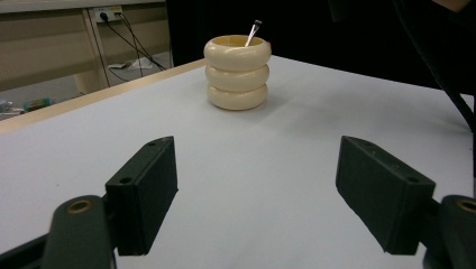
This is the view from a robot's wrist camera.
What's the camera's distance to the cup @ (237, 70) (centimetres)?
35.4 centimetres.
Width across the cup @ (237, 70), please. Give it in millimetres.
98 millimetres.
